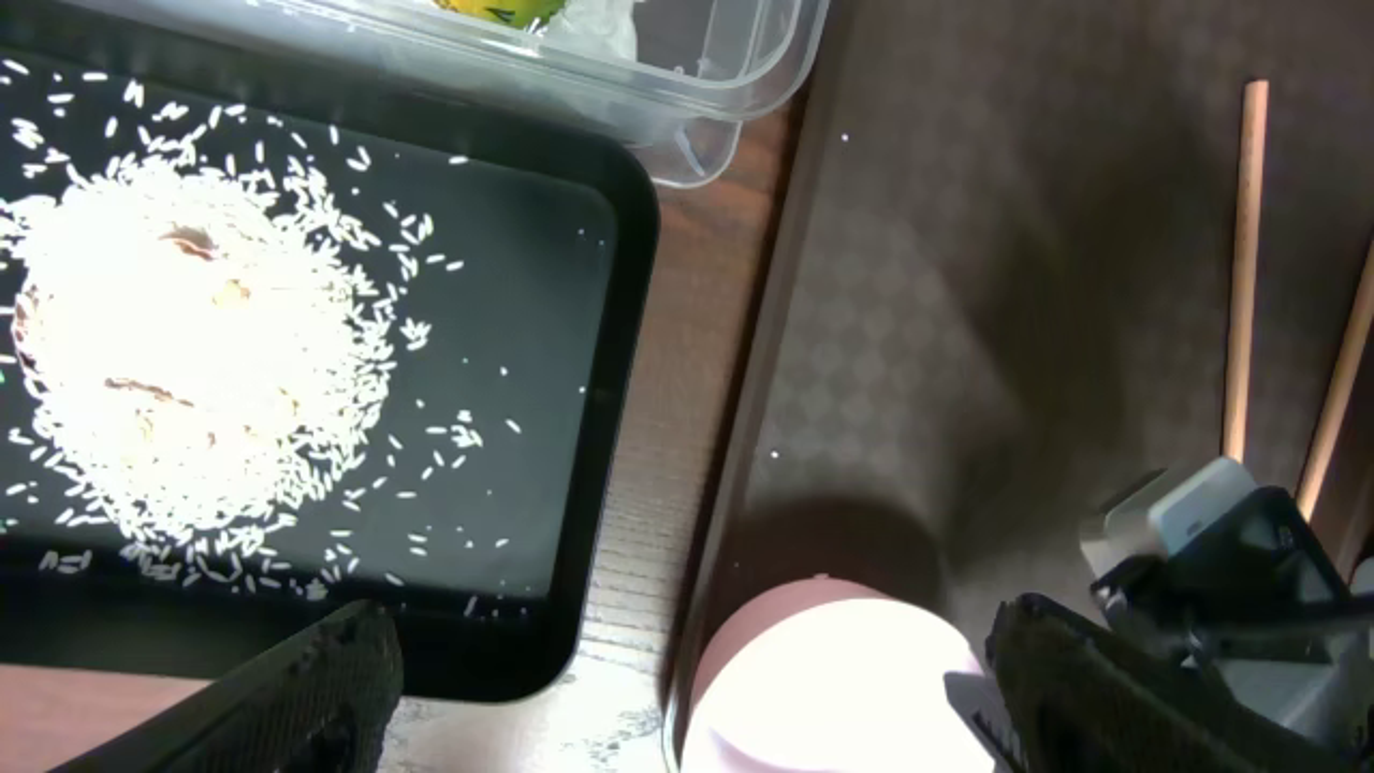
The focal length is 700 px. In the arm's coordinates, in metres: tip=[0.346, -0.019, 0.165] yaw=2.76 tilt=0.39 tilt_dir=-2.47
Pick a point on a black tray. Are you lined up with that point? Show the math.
Black tray: at (546, 211)
Going straight down, the gripper lands at: (599, 426)
Error right in the picture ≈ -0.018 m
Error up in the picture ≈ 0.078 m
Picture right, in the arm's axes = (cos(yaw), sin(yaw)) = (cos(2.76), sin(2.76)) = (-0.928, 0.372)
Picture up, in the arm's axes = (-sin(yaw), cos(yaw)) = (-0.372, -0.928)
Move = error right × picture right + error up × picture up = -0.018 × (-0.928, 0.372) + 0.078 × (-0.372, -0.928) = (-0.012, -0.079) m
New position = tip + move = (0.346, -0.019) + (-0.012, -0.079) = (0.334, -0.098) m
Distance to move = √((-0.012)² + (-0.079)²) = 0.080 m
Lined up (within 0.02 m)? 0.080 ≥ 0.02, so no
